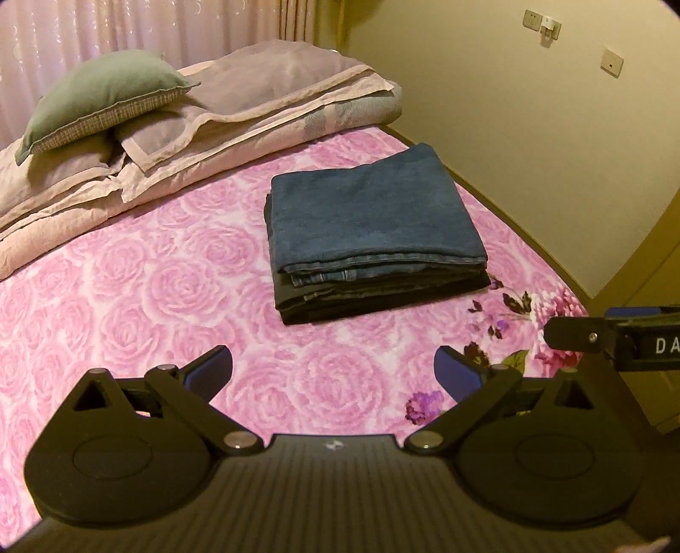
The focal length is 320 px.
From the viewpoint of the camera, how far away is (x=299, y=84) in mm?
685

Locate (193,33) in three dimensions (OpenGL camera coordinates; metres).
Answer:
(-0.662, 1.063, -0.992)

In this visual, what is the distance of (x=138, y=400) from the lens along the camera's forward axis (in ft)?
0.24

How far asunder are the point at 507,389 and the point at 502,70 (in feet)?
4.91

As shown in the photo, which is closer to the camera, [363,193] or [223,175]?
[363,193]

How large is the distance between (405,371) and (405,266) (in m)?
0.15

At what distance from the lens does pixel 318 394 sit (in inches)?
16.28

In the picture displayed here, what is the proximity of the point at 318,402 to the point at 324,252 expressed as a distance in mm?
209

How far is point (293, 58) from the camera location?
29.14 inches

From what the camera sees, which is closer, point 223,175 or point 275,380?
point 275,380

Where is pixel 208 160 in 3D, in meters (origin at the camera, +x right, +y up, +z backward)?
(-0.275, 0.228, -0.588)

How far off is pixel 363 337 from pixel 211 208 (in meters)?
0.41

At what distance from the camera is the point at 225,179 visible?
0.67 meters

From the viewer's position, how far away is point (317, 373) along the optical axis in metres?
0.43

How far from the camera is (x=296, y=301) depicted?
17.68 inches

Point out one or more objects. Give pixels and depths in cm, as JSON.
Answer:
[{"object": "folded jeans", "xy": [365, 203], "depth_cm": 50.9}]

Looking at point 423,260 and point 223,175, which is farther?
point 223,175

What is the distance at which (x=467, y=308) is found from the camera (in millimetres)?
517
